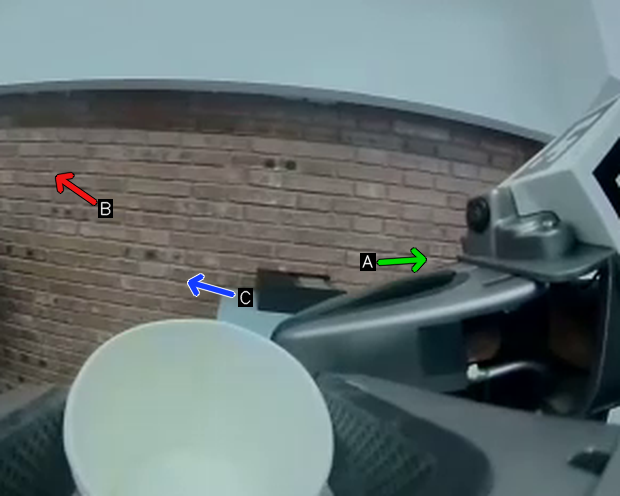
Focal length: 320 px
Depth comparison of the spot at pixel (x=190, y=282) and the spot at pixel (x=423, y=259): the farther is the spot at pixel (x=423, y=259).
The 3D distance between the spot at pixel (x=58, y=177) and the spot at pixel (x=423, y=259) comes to 135.8cm.
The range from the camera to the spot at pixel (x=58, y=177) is 89.5cm.
